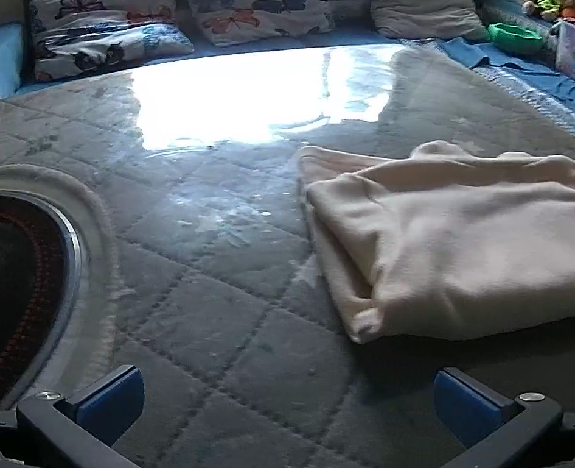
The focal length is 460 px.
Find the distance between the table at x=227, y=320 and pixel x=358, y=128. Use a full sentence.
Going straight from the table at x=227, y=320 to pixel x=358, y=128 covers 23.7 centimeters.

Find the distance between pixel x=571, y=175 and pixel x=253, y=420. Use a full sentence.
Going straight from pixel x=571, y=175 to pixel x=253, y=420 covers 29.5 centimeters.

Find the distance between pixel x=373, y=320 and pixel x=2, y=129. Use a full sentence.
Going straight from pixel x=373, y=320 to pixel x=2, y=129 covers 42.3 centimeters.

Find the distance between pixel x=228, y=180 and pixel x=471, y=81. Use a full sentence.
Going straight from pixel x=228, y=180 to pixel x=471, y=81 covers 37.8 centimeters.

